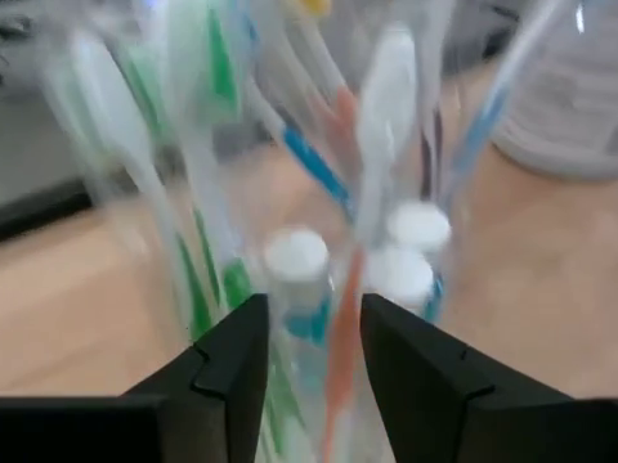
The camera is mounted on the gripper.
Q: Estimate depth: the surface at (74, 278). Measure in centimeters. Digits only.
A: 25.6
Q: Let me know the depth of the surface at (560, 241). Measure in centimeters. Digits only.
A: 26.9
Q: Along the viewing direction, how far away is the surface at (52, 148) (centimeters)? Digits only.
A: 181.4
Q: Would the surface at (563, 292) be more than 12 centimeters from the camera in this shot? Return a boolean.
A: true
